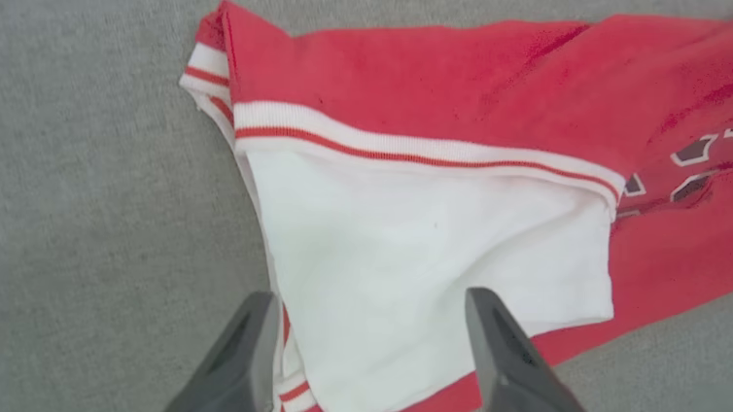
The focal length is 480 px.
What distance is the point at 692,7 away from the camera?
26.6cm

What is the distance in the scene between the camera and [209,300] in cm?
19.6

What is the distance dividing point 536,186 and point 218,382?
16.2cm

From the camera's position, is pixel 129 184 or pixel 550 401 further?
pixel 129 184

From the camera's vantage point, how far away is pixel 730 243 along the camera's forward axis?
233mm

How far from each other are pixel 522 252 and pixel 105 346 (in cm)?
17.3

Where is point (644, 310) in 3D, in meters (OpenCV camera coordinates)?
(0.138, 0.052, 0.226)

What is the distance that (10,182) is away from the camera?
188mm

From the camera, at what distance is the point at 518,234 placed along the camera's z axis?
0.197 m

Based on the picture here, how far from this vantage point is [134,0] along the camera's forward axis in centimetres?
20.9

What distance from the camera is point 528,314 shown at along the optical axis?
0.624 ft

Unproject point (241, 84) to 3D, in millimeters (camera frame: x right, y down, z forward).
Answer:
(-46, -44, 181)

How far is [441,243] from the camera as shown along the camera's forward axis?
19.2cm

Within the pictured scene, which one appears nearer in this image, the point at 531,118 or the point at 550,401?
the point at 550,401

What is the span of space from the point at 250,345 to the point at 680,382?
26.2 cm

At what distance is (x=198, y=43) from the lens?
20.1 centimetres

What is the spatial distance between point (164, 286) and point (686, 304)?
0.819 ft

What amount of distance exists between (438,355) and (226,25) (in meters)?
0.157

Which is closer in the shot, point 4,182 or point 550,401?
point 550,401

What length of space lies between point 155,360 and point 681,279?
249mm

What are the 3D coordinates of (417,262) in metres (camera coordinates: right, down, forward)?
(0.020, 0.023, 0.190)
